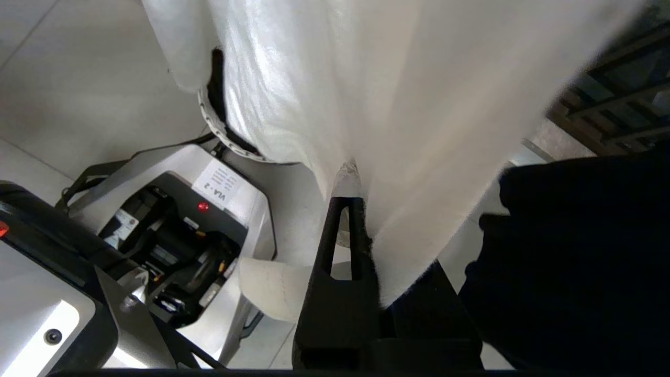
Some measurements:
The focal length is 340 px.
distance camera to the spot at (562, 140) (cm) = 91
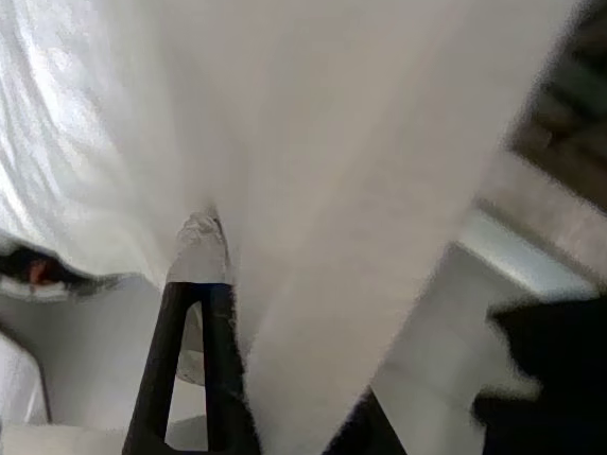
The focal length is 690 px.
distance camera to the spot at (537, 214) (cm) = 102
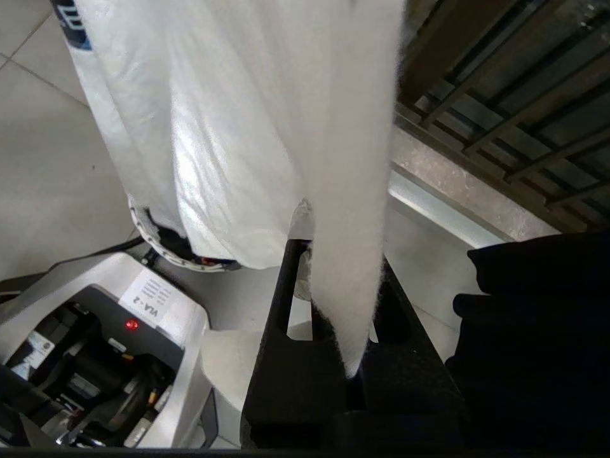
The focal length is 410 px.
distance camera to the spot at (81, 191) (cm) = 115
